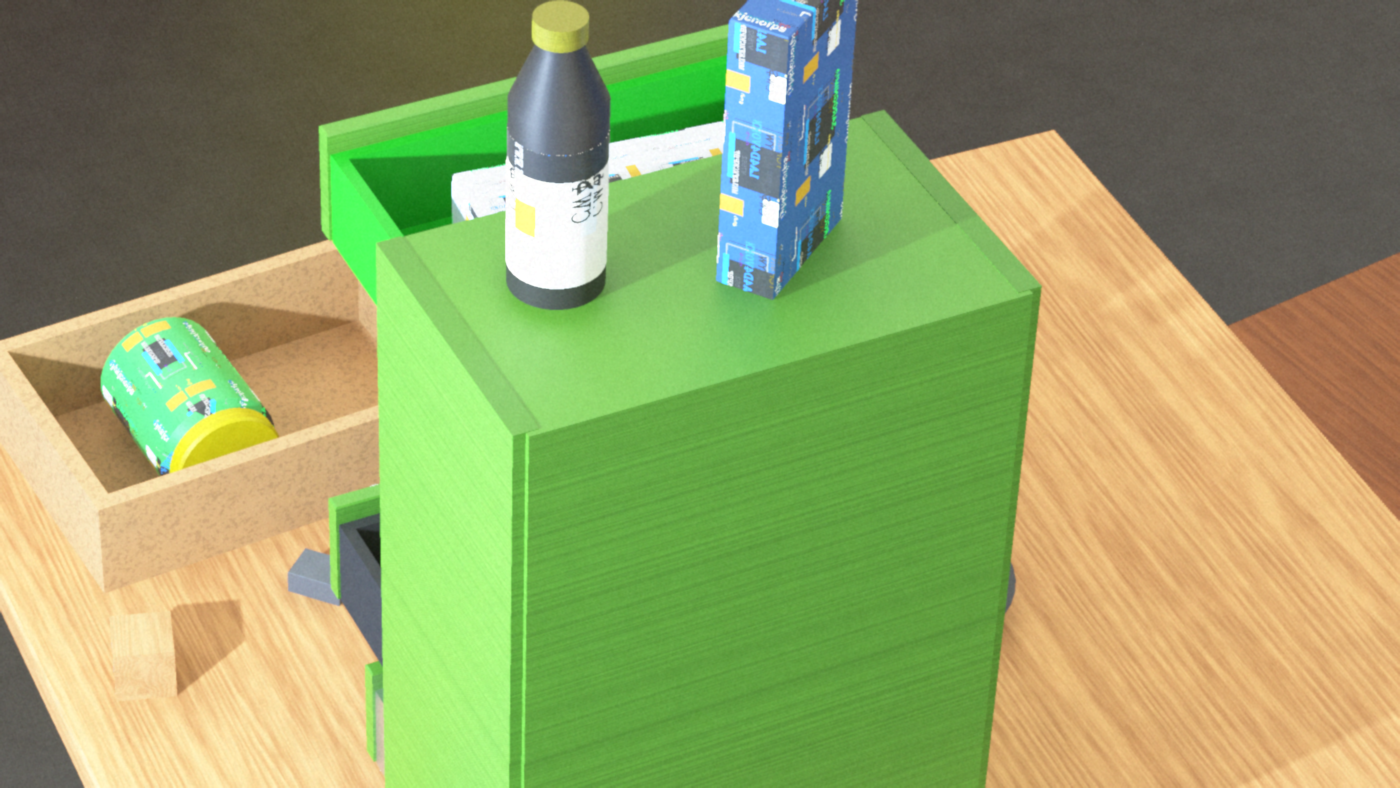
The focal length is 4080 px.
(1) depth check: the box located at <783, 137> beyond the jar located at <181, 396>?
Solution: nope
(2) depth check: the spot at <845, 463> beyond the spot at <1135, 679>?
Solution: nope
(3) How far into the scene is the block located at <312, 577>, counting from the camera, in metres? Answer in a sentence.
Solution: The z-distance from the camera to the block located at <312, 577> is 2.78 meters.
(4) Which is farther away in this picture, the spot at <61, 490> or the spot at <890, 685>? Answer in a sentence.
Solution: Of the spot at <61, 490> and the spot at <890, 685>, the more distant from the viewpoint is the spot at <61, 490>.
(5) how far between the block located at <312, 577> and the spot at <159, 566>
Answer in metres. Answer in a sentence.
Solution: In the real scene, the block located at <312, 577> and the spot at <159, 566> are separated by 0.11 meters, point to point.
